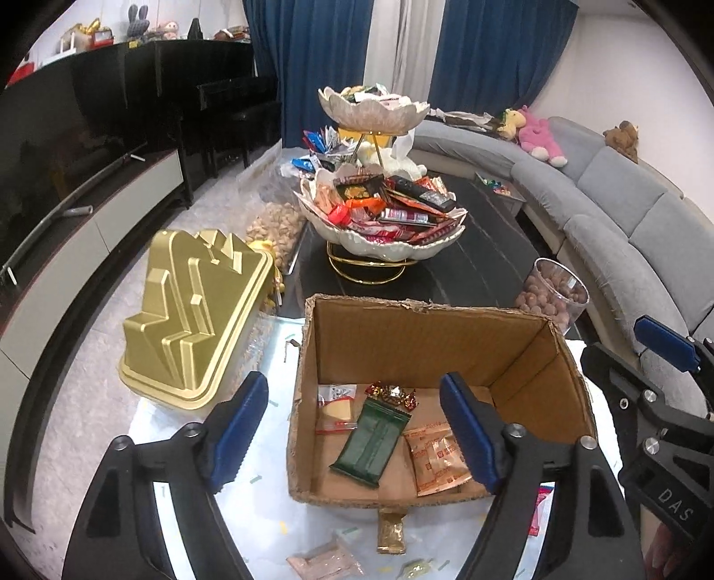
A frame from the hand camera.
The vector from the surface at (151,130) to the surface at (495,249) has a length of 1.791 metres.
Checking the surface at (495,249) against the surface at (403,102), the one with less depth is the surface at (403,102).
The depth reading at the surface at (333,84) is 1.768 metres.
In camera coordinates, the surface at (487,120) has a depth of 1.579 metres.
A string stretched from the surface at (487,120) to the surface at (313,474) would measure 2.325 metres.
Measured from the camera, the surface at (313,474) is 0.240 metres away.
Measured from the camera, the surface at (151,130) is 1.015 metres away.
